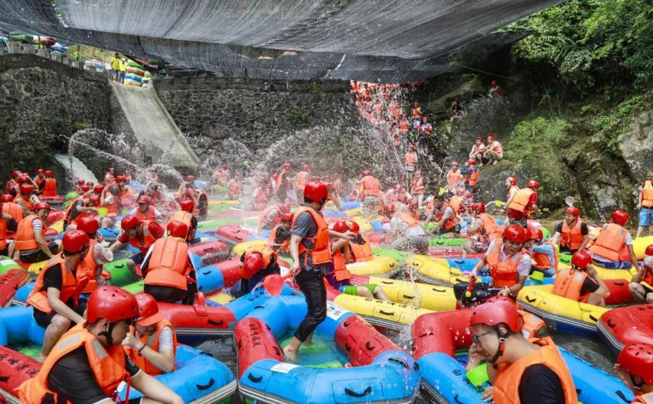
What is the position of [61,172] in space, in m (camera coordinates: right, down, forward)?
(-8.74, -0.97, 15.61)

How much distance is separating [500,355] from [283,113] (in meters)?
18.7

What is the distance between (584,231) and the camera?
24.8 ft

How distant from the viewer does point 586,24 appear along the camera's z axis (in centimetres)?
1400

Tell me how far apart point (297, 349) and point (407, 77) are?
736 centimetres

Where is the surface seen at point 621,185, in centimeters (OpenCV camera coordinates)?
(770, -43, 1234)

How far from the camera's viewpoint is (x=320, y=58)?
7.06 metres

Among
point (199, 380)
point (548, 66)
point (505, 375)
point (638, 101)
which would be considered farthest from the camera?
point (548, 66)

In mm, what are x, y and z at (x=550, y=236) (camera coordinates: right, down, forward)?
(4677, 713, 9883)

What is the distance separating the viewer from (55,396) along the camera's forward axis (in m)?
2.17

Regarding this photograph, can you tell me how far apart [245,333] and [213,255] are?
400cm

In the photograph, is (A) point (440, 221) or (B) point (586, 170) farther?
(B) point (586, 170)

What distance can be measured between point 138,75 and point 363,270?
17466 mm

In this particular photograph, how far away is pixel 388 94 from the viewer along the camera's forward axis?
1966cm

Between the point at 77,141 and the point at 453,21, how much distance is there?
1485 centimetres

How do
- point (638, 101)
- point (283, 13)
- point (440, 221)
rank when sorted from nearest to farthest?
point (283, 13)
point (440, 221)
point (638, 101)

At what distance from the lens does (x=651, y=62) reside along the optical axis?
1238 centimetres

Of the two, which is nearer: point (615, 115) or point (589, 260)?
point (589, 260)

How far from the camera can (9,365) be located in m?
3.61

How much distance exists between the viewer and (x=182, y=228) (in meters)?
4.83

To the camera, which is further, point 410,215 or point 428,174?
point 428,174

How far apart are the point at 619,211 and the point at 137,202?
7527mm

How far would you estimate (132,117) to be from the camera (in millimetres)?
18688
